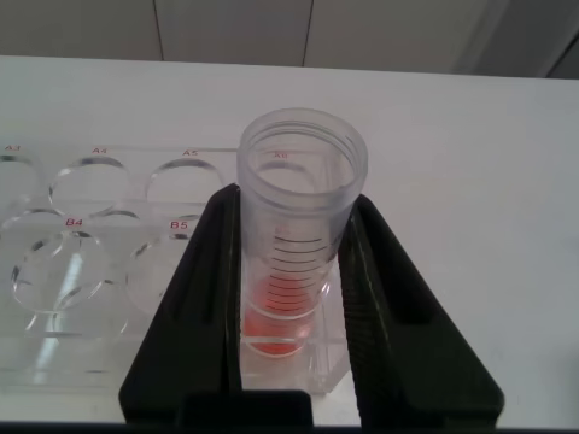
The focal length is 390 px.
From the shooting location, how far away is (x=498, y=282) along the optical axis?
0.211 metres

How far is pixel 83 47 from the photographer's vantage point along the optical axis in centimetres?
94.0

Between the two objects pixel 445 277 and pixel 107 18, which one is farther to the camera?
pixel 107 18

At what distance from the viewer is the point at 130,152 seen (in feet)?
0.760

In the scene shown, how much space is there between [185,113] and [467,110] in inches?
7.82

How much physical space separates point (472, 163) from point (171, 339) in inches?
9.45

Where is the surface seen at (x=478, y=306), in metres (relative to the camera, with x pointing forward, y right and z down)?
(0.201, 0.092, 0.044)

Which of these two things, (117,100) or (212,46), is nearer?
(117,100)

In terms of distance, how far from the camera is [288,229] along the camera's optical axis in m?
0.104

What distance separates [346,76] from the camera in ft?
0.979

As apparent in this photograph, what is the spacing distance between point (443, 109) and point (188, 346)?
271 millimetres

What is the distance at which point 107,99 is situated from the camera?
25.7 cm

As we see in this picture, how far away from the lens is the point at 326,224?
0.343ft

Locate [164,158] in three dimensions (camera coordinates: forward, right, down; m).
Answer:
(0.231, -0.076, -0.036)

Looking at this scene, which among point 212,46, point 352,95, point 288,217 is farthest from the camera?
point 212,46

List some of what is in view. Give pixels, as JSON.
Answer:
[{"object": "clear rack", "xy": [13, 241]}]

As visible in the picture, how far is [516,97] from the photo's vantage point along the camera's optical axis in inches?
12.05

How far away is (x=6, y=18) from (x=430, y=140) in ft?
3.297
